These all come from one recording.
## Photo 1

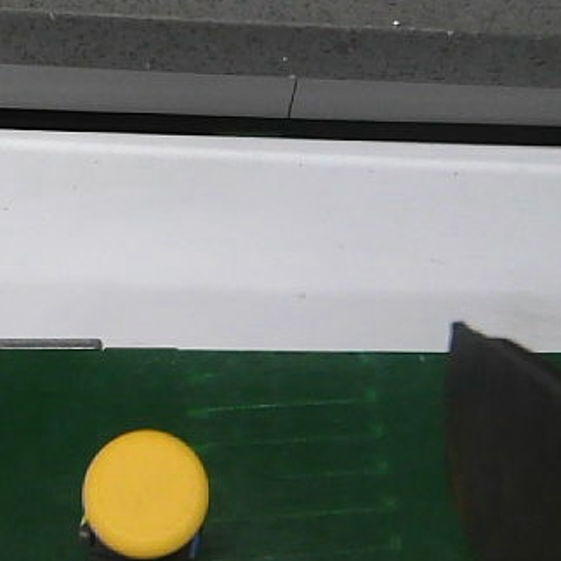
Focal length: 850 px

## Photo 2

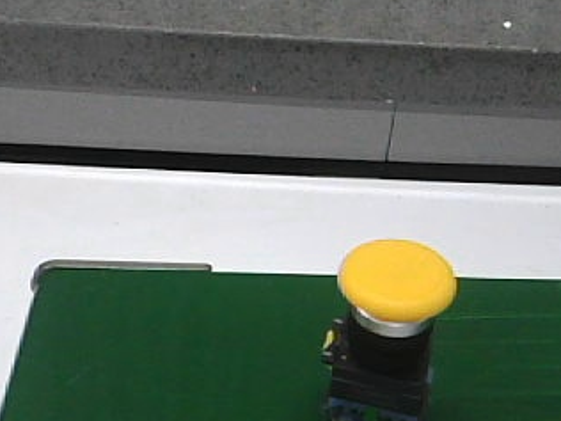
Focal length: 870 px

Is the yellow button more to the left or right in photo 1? left
